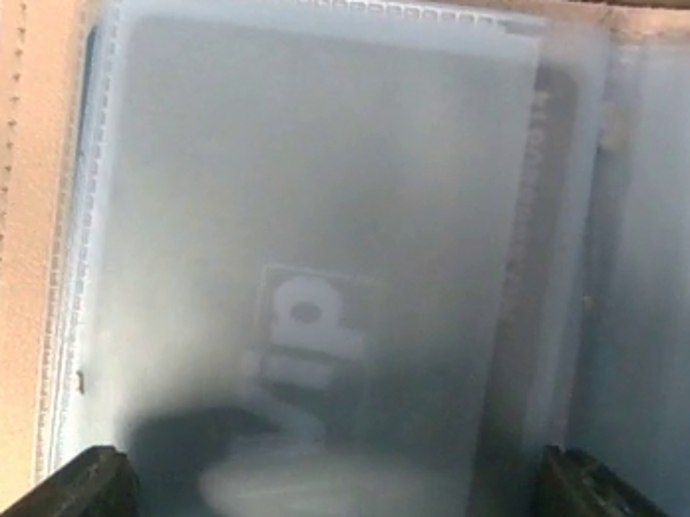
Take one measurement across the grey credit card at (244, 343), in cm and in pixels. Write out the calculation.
Physical size ≈ 6.0 cm
Edge pixels: (58, 320), (537, 380)
Size in the image = √((537 − 58)² + (380 − 320)²) = 483 px
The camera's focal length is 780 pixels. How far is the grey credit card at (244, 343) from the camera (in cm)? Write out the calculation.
Depth = focal length × physical size ÷ size in the image = 780 × 6.0 ÷ 483 = 9.7 cm
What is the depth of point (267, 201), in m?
0.09
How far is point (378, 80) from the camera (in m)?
0.09
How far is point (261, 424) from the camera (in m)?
0.09
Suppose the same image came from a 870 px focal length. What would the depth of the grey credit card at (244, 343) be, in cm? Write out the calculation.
Depth = focal length × physical size ÷ size in the image = 870 × 6.0 ÷ 483 = 10.8 cm
